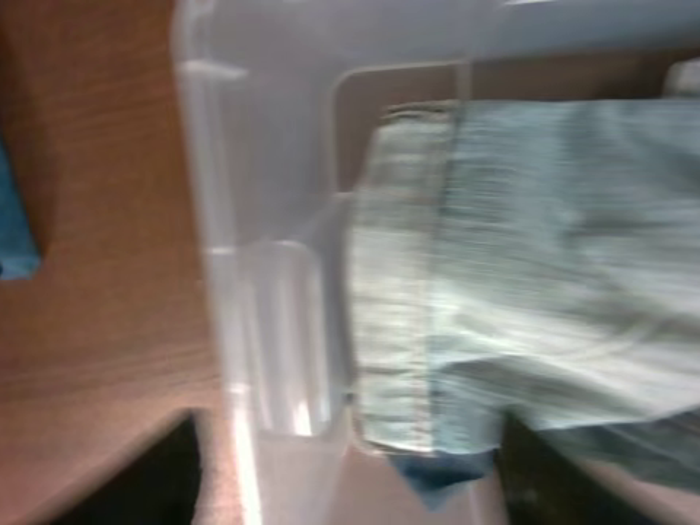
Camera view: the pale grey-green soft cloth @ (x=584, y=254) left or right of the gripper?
Going by the photo, right.

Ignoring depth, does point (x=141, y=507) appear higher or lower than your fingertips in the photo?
In the photo, point (x=141, y=507) appears lower than the fingertips.

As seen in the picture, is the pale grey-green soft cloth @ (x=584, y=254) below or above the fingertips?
The pale grey-green soft cloth @ (x=584, y=254) appears above the fingertips in the picture.

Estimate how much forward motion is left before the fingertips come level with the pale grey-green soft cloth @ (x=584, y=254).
About 8.8cm, forward only.

